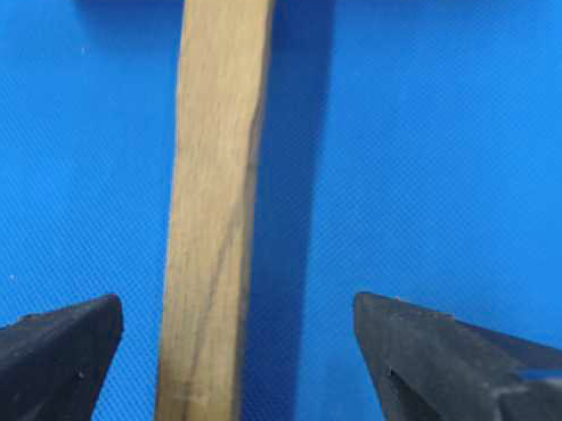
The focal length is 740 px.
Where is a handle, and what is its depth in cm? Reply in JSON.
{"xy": [214, 246], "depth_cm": 18.1}
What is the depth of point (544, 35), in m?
0.21
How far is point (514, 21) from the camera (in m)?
0.21
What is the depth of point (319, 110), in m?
0.21
